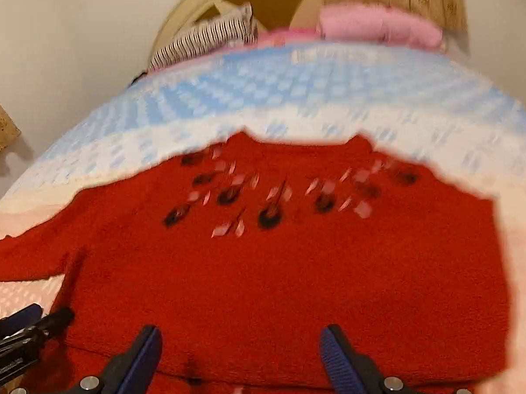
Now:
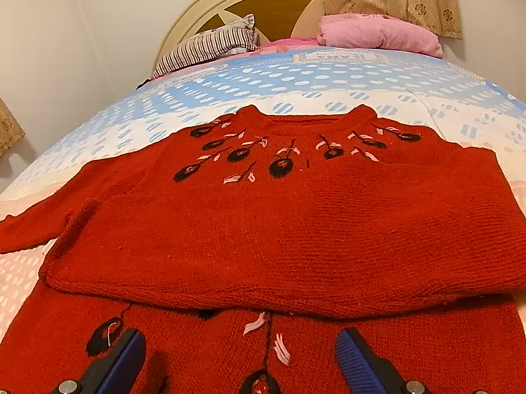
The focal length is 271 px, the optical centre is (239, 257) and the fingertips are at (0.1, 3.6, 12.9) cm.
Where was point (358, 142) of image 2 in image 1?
[351, 187]
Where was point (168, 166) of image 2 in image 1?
[158, 205]
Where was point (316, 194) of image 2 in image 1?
[304, 256]
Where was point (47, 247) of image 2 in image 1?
[48, 287]
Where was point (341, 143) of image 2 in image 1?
[333, 187]
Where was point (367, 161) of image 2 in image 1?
[359, 214]
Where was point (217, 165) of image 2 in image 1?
[206, 210]
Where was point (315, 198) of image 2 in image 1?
[303, 262]
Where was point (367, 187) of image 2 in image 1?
[357, 248]
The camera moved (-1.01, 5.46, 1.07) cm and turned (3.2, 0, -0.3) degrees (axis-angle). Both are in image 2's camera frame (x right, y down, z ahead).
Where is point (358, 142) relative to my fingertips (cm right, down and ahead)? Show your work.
Same point in image 1: (351, 187)
Lens distortion: too large to triangulate
Depth by eye ~ 21.2 cm
Right of the camera ~ 10.8 cm
Down from the camera ~ -10.5 cm
Offset = (right, down, depth) - fingertips = (10.8, -10.5, 21.2) - (0.1, 3.6, 12.9) = (10.7, -14.1, 8.3) cm
Between the fingers? no
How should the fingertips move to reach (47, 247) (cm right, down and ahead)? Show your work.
Same point in image 1: (48, 287)
Lens distortion: too large to triangulate
Depth by eye ~ 24.2 cm
Right of the camera ~ -21.0 cm
Down from the camera ~ -1.2 cm
Offset = (right, down, depth) - fingertips = (-21.0, -1.2, 24.2) - (0.1, 3.6, 12.9) = (-21.1, -4.8, 11.3) cm
Between the fingers? no
